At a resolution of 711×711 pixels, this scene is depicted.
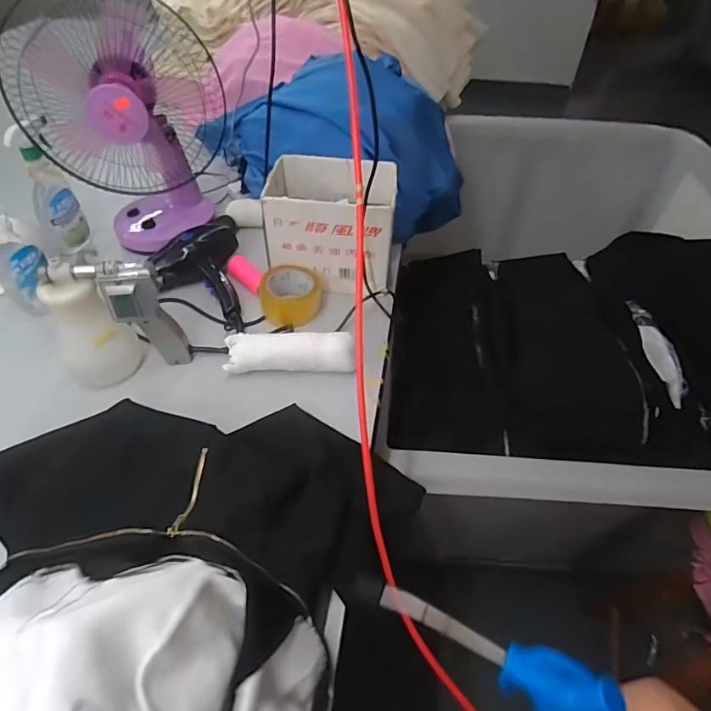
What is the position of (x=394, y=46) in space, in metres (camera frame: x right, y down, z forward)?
(0.139, -1.114, 1.700)

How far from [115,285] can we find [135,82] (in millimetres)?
387

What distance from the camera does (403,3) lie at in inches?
63.95

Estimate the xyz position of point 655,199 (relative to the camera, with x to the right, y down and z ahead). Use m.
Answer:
(1.152, -0.598, 1.813)

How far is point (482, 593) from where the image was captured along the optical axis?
1.198 meters

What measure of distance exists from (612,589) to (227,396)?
1049 mm

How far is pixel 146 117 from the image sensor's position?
766 millimetres

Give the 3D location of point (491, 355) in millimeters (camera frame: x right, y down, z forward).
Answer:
(283, -1, 979)

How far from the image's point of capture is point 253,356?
0.736m

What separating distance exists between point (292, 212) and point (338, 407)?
340 millimetres

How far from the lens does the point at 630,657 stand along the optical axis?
110.5cm

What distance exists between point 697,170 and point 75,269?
5.942 ft

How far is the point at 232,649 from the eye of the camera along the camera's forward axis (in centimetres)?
39.1

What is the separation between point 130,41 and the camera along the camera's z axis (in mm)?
827

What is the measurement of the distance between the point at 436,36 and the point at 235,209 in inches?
44.96

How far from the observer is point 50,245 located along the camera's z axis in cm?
94.3

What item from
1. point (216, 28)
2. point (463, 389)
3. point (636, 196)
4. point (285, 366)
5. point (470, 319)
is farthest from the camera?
point (636, 196)

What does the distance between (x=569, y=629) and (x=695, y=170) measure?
1454mm

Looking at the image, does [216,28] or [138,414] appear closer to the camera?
[138,414]

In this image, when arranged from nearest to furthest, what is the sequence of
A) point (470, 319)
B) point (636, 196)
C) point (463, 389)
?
point (463, 389), point (470, 319), point (636, 196)

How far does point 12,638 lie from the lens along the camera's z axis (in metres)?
0.326

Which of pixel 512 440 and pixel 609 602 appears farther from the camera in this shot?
pixel 609 602
